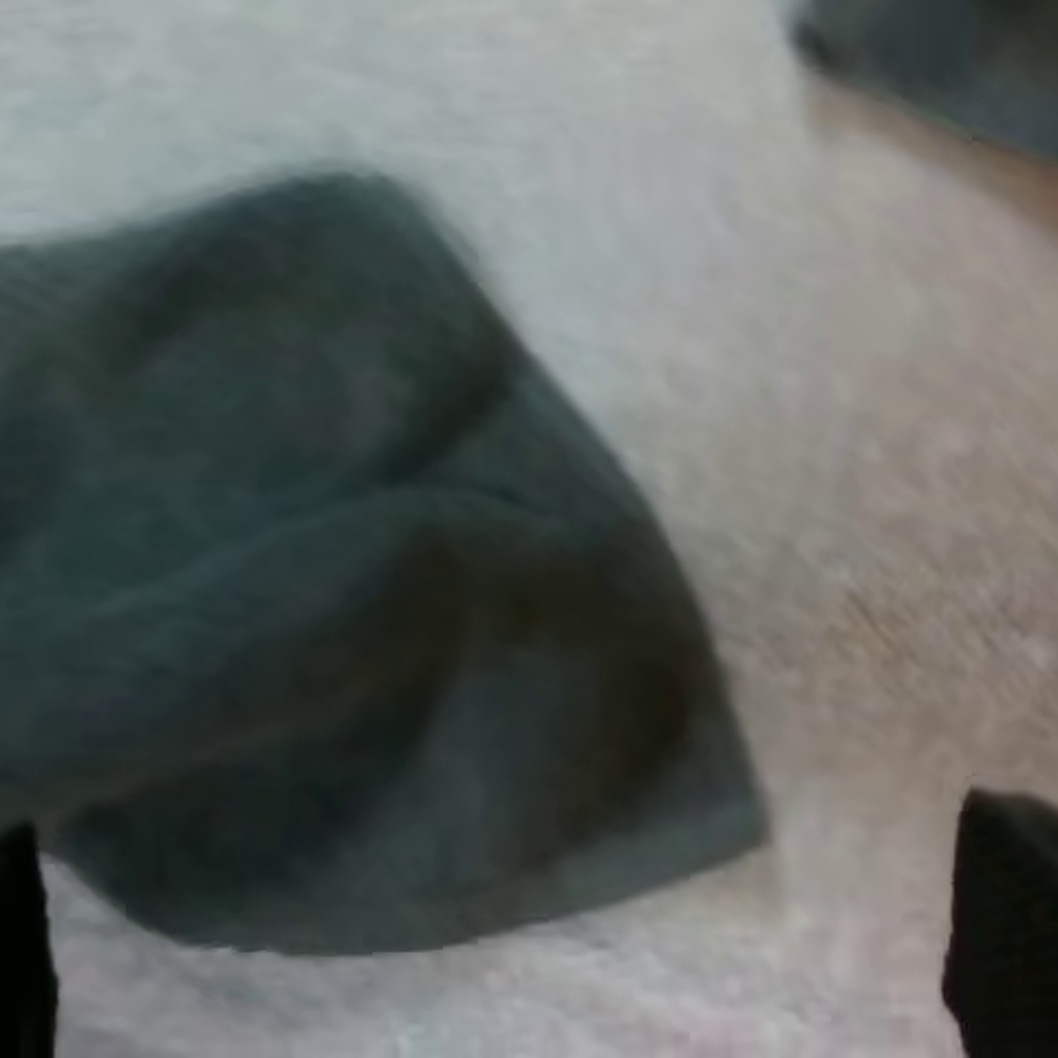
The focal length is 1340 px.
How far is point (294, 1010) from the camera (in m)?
0.321
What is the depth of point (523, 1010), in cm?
31.0
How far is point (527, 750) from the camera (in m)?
0.312
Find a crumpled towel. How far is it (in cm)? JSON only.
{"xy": [212, 574], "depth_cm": 29.7}
